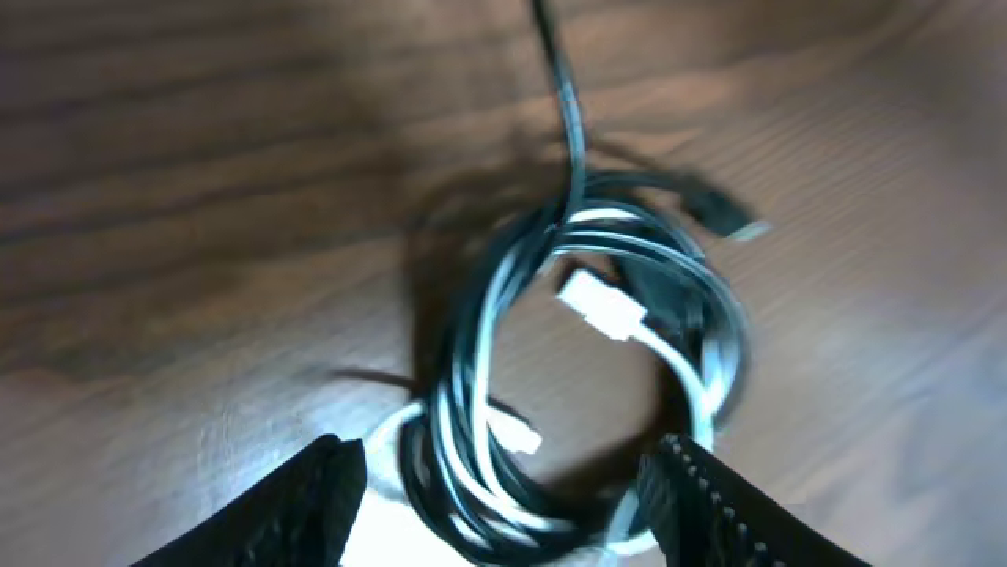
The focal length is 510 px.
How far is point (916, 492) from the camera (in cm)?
26.8
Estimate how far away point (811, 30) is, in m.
0.217
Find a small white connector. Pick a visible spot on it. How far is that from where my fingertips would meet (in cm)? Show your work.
Where the fingertips would meet: at (501, 465), depth ~ 9.5 cm
Small white connector: at (614, 314), depth ~ 17.0 cm
Ahead = object depth - fingertip depth = 17.0 - 9.5 = 7.5 cm
Right of the fingertips ~ 3.7 cm
Down from the fingertips ~ -2.4 cm
Straight-line distance = sqrt(ahead**2 + right**2 + down**2) = sqrt(7.5**2 + 3.7**2 + (-2.4)**2) = 8.7 cm
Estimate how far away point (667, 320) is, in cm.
17.9
